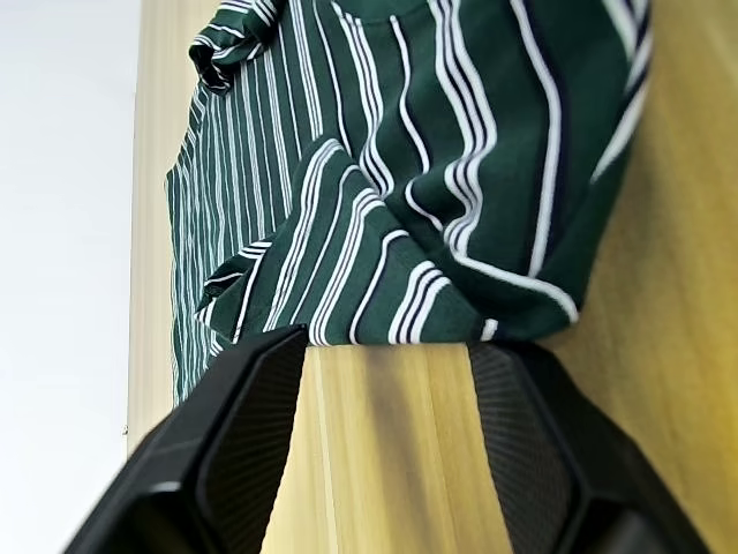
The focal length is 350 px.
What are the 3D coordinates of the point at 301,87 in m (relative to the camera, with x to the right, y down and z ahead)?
(-0.038, -0.110, 0.180)

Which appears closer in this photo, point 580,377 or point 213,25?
point 580,377

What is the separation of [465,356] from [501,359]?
0.091ft

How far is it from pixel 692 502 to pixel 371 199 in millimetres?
112

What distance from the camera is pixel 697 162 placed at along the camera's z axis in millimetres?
70

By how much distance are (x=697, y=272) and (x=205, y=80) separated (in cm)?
32.7

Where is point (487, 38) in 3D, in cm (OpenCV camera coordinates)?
(3.0, -7.0, 9.3)

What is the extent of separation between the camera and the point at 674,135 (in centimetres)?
7.3

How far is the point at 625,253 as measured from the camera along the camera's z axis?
0.08 meters

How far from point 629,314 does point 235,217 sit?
0.23 meters

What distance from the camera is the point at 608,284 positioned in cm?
7.9

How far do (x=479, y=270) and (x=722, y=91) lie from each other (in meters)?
0.06

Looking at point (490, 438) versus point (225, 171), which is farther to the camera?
point (225, 171)

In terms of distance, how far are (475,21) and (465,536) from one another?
143 mm

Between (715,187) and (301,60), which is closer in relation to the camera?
(715,187)

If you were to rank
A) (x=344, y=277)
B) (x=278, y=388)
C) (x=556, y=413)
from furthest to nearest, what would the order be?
(x=344, y=277) → (x=278, y=388) → (x=556, y=413)

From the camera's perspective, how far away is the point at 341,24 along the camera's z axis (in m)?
0.15

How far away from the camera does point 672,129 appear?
7.3 centimetres

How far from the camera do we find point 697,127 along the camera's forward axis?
0.07 metres

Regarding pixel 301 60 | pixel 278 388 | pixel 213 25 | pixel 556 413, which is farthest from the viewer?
pixel 213 25

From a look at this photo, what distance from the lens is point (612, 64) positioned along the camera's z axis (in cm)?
7.9

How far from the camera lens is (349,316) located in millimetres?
125

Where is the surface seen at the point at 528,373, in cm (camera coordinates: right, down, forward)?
(2.9, 1.4, 6.6)
